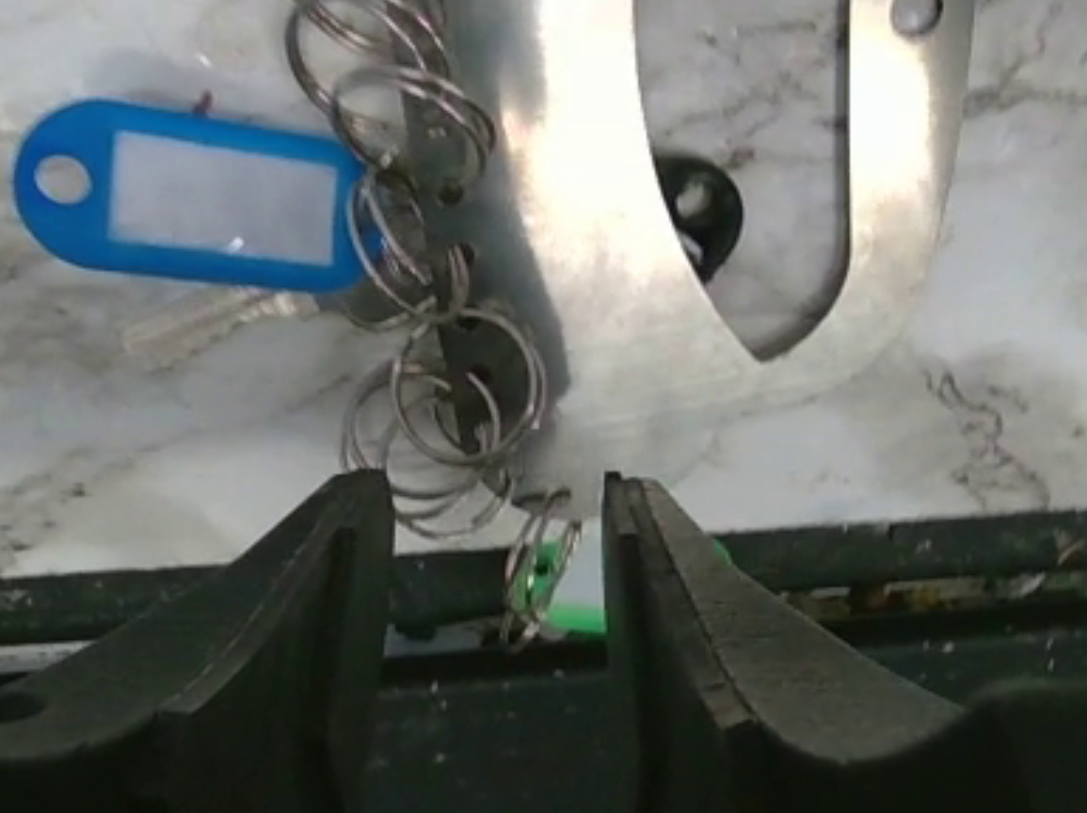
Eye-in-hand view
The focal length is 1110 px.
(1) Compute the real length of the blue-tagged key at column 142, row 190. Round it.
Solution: approximately 4 cm
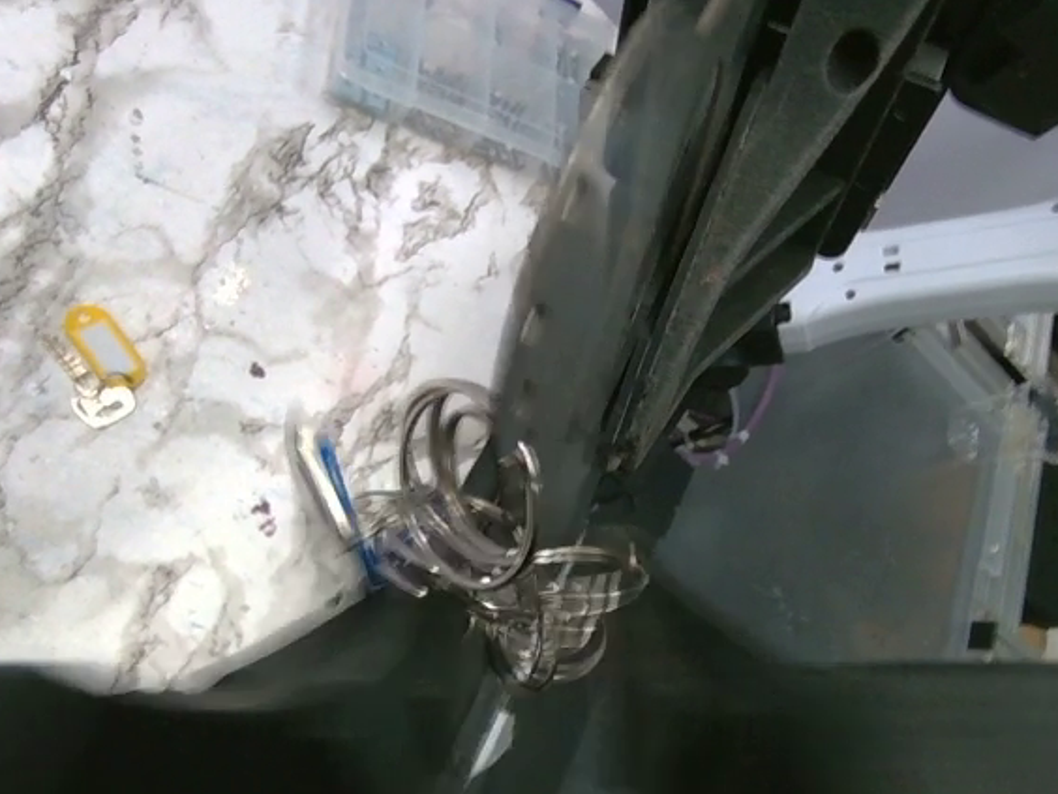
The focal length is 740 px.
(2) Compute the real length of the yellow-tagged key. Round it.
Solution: approximately 5 cm
